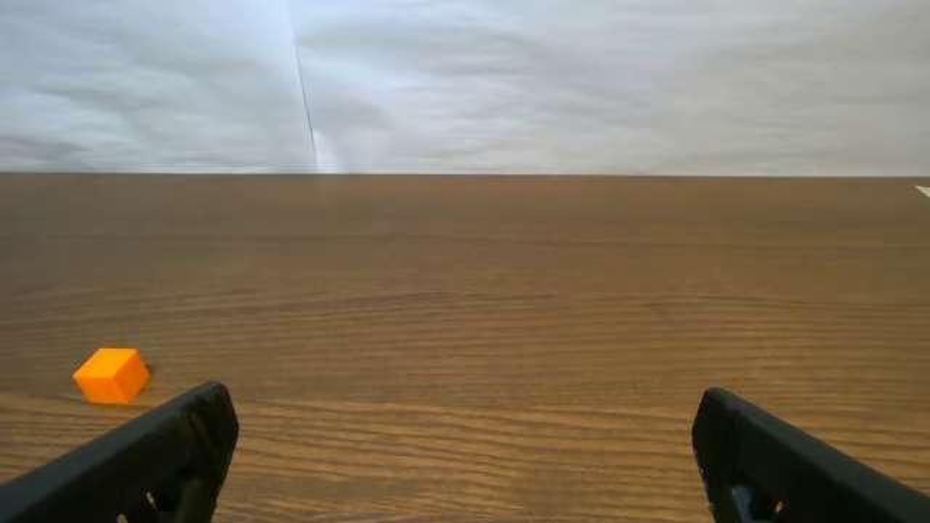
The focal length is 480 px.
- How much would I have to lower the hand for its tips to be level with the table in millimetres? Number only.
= 172
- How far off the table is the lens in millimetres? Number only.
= 252
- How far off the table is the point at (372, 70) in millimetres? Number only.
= 132
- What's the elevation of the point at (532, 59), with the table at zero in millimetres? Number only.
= 144
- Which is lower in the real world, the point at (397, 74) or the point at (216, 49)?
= point at (397, 74)
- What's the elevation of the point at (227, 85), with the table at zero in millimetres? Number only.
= 117
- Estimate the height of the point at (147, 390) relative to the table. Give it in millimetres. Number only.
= 0
